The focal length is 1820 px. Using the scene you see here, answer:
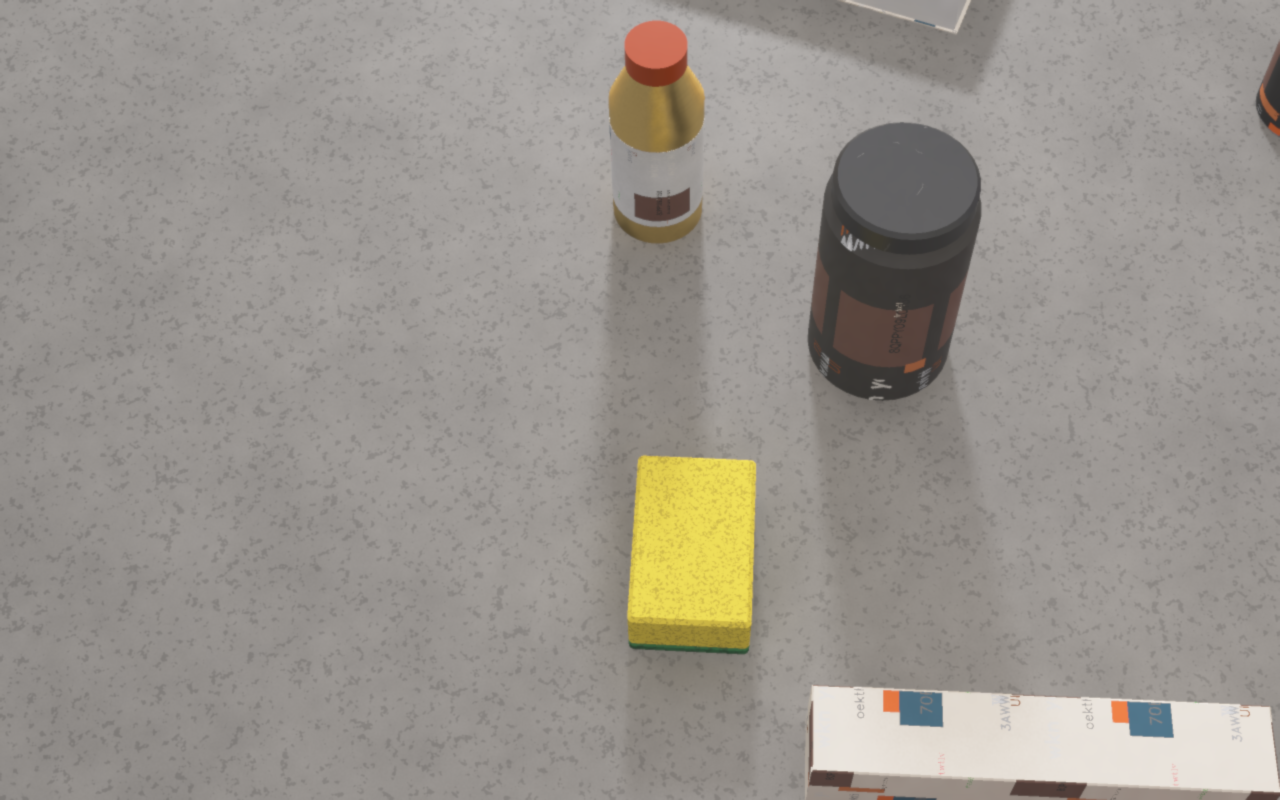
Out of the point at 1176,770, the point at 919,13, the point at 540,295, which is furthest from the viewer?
the point at 919,13

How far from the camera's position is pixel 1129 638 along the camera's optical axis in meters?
0.837

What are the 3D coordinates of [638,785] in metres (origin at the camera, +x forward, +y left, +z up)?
(0.804, 0.001, -0.171)

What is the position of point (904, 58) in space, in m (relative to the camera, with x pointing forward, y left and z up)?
(1.018, -0.148, 0.191)

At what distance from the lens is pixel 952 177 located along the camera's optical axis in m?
0.800

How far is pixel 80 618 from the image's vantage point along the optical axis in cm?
85.0

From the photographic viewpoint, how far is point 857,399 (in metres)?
0.904

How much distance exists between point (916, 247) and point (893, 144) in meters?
0.052

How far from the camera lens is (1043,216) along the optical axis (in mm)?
960

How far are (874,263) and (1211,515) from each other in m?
0.216

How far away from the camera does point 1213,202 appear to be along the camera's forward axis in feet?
3.161

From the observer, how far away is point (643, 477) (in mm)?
846

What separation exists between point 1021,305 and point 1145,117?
0.483ft

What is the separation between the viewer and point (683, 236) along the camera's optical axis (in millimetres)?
957

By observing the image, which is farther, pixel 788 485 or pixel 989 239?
pixel 989 239

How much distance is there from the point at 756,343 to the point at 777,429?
0.168 ft

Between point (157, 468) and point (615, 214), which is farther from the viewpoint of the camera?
point (615, 214)
